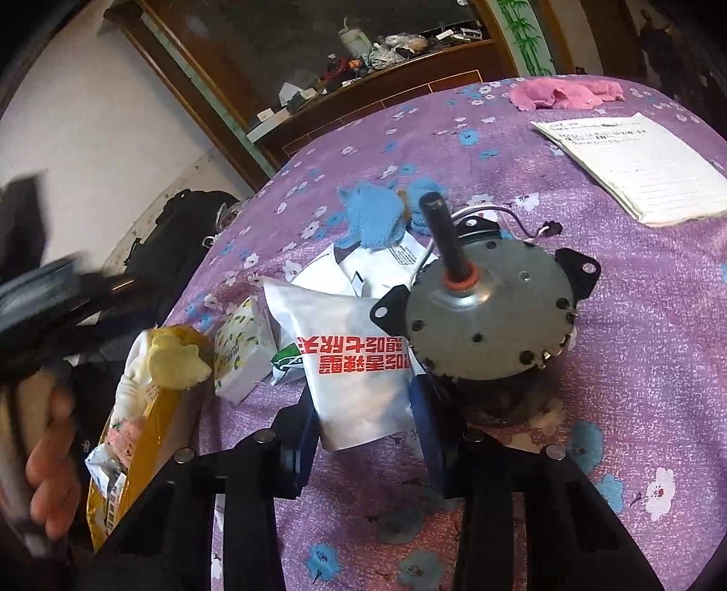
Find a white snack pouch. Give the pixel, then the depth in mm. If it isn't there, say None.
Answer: [355, 377], 104 mm
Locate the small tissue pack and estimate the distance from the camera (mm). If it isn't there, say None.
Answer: [239, 350], 177 mm
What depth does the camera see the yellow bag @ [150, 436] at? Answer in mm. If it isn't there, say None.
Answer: I'd say 151 mm.
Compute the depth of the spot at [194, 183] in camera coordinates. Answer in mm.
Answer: Looks like 1301 mm.
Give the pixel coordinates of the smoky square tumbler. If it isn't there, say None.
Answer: None
